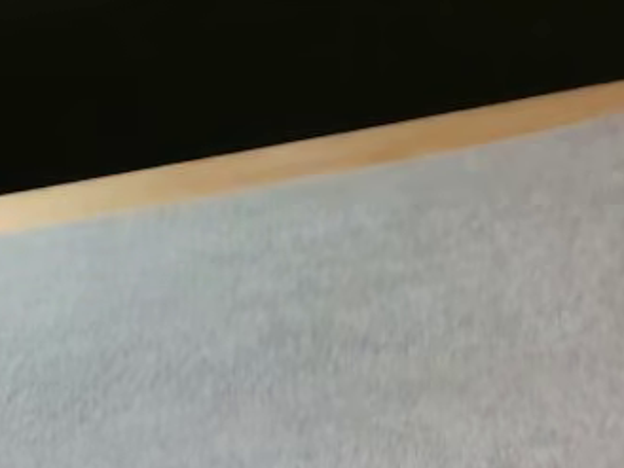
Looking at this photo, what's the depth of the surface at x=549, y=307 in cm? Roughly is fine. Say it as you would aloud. Fifty-nine centimetres
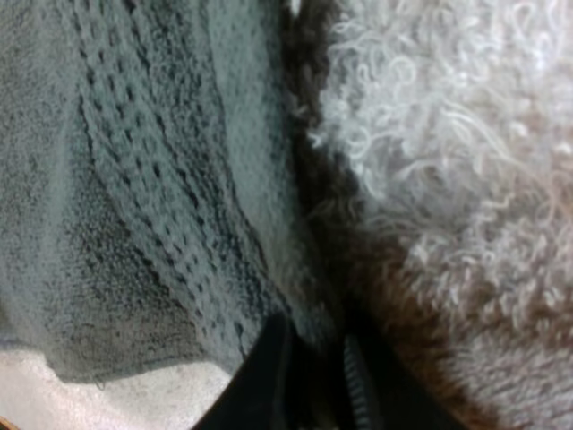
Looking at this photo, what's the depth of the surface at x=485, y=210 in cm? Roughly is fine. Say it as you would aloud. Nine centimetres
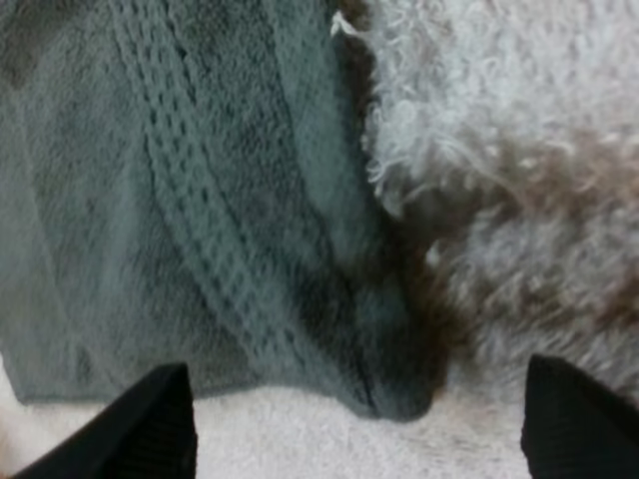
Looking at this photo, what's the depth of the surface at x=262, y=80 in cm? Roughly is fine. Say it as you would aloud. Fourteen centimetres
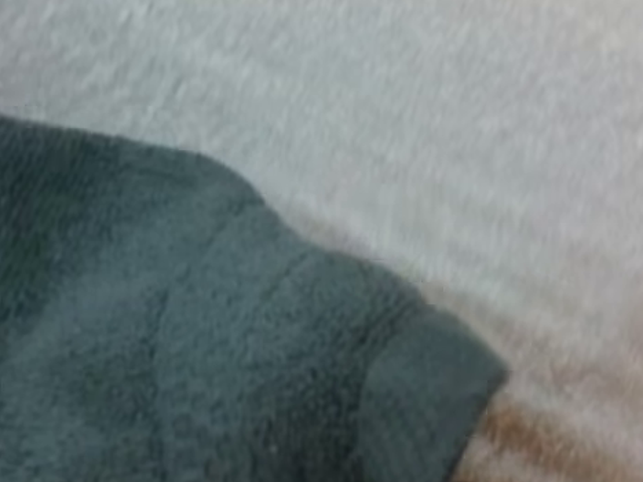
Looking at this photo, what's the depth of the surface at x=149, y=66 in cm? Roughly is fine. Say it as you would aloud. Forty centimetres
